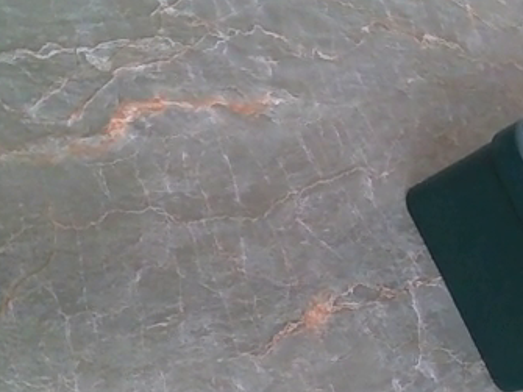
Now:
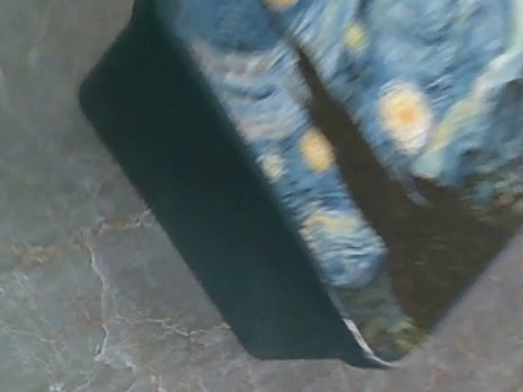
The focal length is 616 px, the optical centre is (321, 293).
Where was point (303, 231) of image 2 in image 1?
out of view
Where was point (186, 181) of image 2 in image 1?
[492, 252]
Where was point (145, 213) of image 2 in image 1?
[439, 278]
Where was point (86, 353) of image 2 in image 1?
[411, 362]
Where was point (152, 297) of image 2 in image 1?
[443, 334]
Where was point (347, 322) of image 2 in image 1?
out of view
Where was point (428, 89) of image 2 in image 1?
out of view
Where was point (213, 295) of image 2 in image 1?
[478, 339]
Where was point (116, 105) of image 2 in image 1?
[447, 204]
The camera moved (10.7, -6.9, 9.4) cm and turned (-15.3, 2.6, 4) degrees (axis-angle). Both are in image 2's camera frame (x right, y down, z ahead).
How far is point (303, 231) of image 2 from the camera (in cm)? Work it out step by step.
Match in image 1: out of view, so can't triangulate
Depth by eye ≈ 16.8 cm
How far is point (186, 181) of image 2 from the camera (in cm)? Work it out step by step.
Match in image 1: (492, 252)
Lens distortion: small
With the camera's turn undone = (492, 252) rotated by (15.3, -2.6, -4) degrees = (462, 69)
Parallax in x = 462 - 186 = 276 px
Pixels from centre = 462 - 321 = 141 px
Depth = (focal length · move right - pixels from centre · move ahead) / parallax = (616 · 10.7 - 141 · 9.4) / 276 = (6591.2 - 1325.4) / 276 = 5265.8 / 276 = 19.1 cm
